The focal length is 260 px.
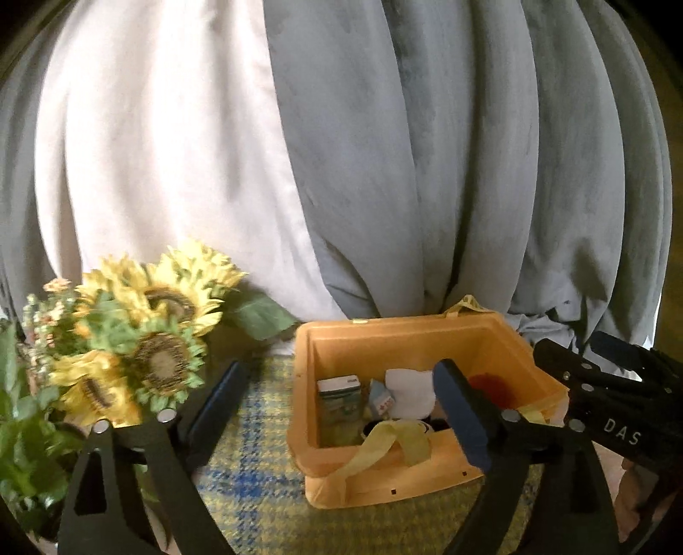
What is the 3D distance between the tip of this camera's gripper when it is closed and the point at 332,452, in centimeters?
9.4

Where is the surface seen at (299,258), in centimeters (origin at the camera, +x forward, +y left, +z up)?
(38.9, 5.8, 4.7)

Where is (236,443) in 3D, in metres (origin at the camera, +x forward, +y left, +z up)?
(0.297, 0.140, -0.212)

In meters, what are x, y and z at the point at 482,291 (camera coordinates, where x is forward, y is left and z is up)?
(0.344, -0.213, -0.002)

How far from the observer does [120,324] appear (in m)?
0.149

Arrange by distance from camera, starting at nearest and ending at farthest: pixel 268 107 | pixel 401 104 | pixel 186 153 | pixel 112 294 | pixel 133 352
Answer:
pixel 133 352 < pixel 112 294 < pixel 401 104 < pixel 186 153 < pixel 268 107

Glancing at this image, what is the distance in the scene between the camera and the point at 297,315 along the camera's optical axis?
397mm

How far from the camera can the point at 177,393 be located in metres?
0.151

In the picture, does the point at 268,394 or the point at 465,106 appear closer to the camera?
the point at 465,106

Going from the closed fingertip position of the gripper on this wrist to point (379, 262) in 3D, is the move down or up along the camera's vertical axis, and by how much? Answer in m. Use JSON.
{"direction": "up", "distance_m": 0.069}

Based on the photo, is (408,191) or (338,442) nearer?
(408,191)

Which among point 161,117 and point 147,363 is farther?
point 161,117

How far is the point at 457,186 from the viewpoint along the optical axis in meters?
0.289

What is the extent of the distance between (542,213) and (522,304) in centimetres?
19.2

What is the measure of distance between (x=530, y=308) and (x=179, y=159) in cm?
63.5

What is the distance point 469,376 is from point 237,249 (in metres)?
0.402

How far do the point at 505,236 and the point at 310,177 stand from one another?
27.1 centimetres

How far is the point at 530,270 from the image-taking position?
1.226ft

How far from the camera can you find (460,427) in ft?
0.247

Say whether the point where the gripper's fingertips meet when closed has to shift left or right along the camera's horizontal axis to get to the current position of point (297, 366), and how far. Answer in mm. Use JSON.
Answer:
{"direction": "left", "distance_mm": 41}

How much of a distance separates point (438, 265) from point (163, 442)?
357 millimetres

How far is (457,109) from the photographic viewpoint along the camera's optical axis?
0.767ft

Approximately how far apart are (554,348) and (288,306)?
0.335 meters

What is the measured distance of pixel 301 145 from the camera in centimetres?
29.4

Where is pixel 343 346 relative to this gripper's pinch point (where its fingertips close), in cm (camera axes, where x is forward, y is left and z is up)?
(20.0, -0.8, -3.7)

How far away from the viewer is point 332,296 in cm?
44.6

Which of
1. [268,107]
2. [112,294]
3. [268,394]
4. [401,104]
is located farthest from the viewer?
[268,394]
